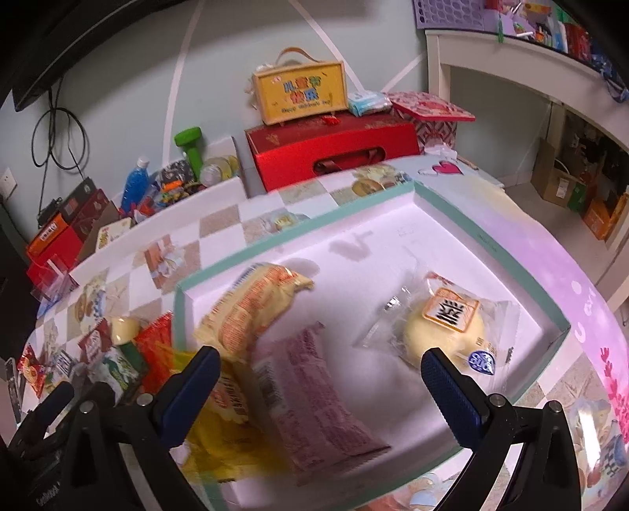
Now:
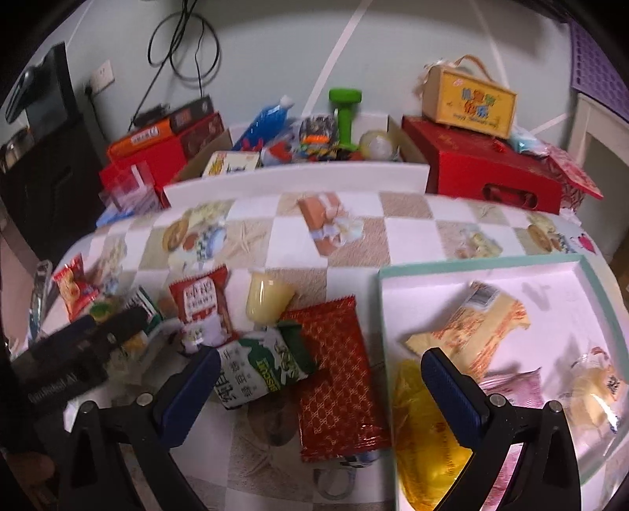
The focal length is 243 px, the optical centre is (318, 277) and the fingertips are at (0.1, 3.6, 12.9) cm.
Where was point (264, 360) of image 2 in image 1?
[115, 369]
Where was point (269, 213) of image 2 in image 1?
[128, 269]
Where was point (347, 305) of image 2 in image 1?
[166, 319]
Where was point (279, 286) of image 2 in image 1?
[127, 320]
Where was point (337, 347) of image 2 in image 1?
[159, 349]
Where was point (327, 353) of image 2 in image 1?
[154, 355]
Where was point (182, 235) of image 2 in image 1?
[84, 305]
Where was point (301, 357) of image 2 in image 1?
[136, 361]
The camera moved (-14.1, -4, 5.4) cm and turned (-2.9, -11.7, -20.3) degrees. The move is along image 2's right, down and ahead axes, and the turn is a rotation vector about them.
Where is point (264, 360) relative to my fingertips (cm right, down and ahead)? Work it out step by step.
Match in image 1: (115, 369)
Lens distortion: too large to triangulate
Depth ≈ 14.4 cm
Right of the camera ≈ -3.4 cm
Down from the camera ≈ 5.2 cm
From the fingertips = (right, down, depth) - fingertips = (-3.4, 5.2, 14.4) - (0.1, 3.6, 12.9) = (-3.5, 1.6, 1.5) cm
If I closed now, would that point be between the fingertips? no
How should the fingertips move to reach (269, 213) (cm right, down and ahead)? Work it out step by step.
Match in image 1: (128, 269)
Lens distortion: too large to triangulate
Depth ≈ 27.3 cm
Right of the camera ≈ -5.7 cm
Down from the camera ≈ -7.5 cm
From the fingertips = (right, down, depth) - fingertips = (-5.7, -7.5, 27.3) - (0.1, 3.6, 12.9) = (-5.8, -11.1, 14.4) cm
If I closed now, would that point be between the fingertips? no
